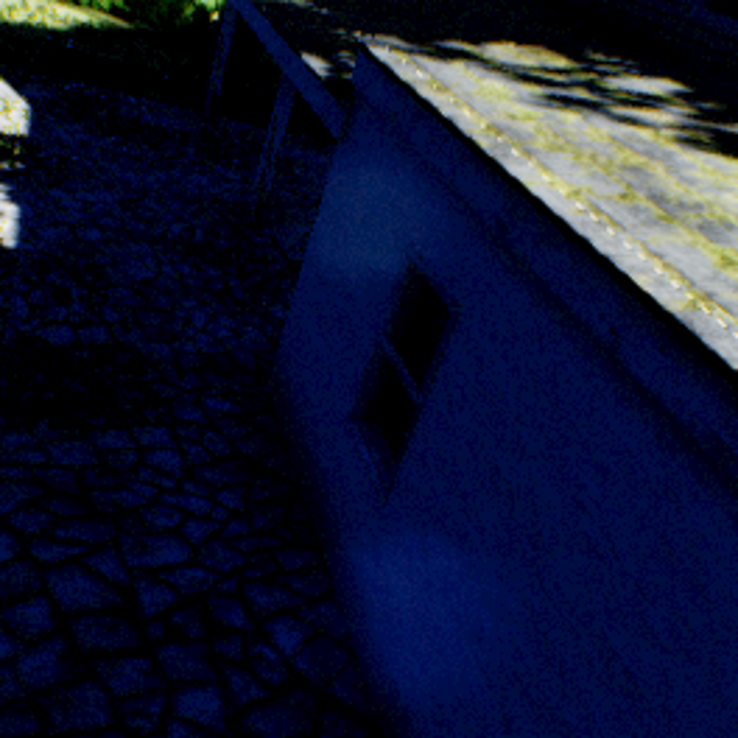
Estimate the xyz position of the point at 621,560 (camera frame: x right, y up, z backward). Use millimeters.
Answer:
(1095, -830, -3820)

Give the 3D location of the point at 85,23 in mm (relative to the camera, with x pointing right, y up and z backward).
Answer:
(-6474, 7883, -20827)

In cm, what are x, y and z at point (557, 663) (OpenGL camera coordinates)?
(89, -138, -414)

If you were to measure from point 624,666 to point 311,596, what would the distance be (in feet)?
10.8

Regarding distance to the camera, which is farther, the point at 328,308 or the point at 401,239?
the point at 328,308

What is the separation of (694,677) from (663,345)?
131cm

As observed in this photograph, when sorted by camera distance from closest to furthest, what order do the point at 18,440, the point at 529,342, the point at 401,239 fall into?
the point at 529,342 < the point at 401,239 < the point at 18,440

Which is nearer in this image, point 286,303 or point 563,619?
point 563,619

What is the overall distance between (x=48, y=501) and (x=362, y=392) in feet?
8.05

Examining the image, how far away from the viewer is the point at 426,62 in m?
6.91

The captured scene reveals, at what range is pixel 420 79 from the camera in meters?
6.41

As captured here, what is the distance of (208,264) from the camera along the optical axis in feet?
37.0

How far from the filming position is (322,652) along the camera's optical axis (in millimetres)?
6150

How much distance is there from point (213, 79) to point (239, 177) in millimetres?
2928

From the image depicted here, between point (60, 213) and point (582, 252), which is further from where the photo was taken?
point (60, 213)

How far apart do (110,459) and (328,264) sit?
96.8 inches

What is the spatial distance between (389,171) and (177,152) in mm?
8894

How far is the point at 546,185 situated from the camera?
469 cm

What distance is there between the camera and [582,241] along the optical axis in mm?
4177

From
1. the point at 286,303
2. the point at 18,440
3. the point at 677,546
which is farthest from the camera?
the point at 286,303

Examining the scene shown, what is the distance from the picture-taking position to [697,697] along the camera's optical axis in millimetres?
3330

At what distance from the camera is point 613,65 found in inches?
304

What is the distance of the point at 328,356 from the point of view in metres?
7.53
